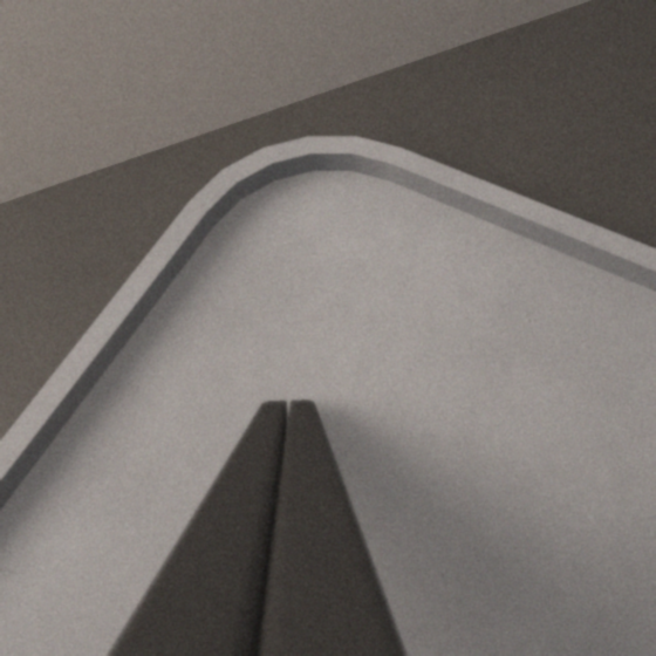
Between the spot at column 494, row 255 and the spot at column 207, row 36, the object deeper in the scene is the spot at column 207, row 36.
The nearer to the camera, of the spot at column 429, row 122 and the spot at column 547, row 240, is the spot at column 547, row 240.
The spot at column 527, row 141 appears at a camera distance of 148 millimetres.
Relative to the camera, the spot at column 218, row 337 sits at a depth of 126 millimetres.
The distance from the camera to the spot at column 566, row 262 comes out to 129 millimetres.
